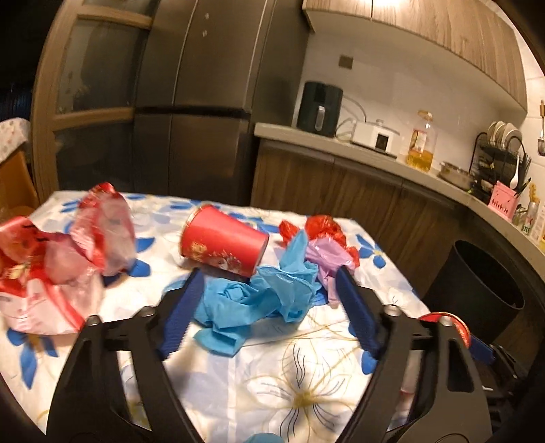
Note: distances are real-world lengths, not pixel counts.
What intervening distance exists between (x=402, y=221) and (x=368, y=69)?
983mm

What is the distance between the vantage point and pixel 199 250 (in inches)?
8.07

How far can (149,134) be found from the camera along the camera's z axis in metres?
0.85

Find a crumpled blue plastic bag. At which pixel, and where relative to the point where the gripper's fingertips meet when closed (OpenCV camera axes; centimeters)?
[259,299], offset (-0.8, 2.7, 1.7)

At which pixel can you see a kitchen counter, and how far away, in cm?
(374, 157), 68.2 cm

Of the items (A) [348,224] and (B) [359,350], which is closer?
(B) [359,350]

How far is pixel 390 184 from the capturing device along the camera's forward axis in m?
0.71

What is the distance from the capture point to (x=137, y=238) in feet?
0.80

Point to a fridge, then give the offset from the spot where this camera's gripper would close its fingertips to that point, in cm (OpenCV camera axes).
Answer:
(204, 101), offset (-26.0, -48.9, 56.8)

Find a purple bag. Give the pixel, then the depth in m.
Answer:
(326, 258), 0.232 m

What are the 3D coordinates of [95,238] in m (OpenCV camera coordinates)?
(-0.177, 0.021, 0.154)

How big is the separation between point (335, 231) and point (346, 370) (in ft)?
0.67

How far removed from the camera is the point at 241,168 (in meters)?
0.82

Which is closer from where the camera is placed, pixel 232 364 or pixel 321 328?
pixel 232 364

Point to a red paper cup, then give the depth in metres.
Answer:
[221,245], 0.206 metres

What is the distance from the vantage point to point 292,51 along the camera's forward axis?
2.754 ft

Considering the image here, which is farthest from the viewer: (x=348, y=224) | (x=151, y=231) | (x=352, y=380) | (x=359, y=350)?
(x=348, y=224)

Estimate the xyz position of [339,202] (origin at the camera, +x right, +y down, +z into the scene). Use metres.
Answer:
(0.280, -0.058, 0.807)

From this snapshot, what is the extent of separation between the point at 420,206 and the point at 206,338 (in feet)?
2.85

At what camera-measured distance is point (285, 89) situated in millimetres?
954

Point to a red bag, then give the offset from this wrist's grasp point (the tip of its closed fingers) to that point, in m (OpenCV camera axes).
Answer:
(324, 227), offset (0.081, -0.019, 0.173)

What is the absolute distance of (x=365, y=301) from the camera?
7.9 cm

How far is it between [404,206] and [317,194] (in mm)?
371
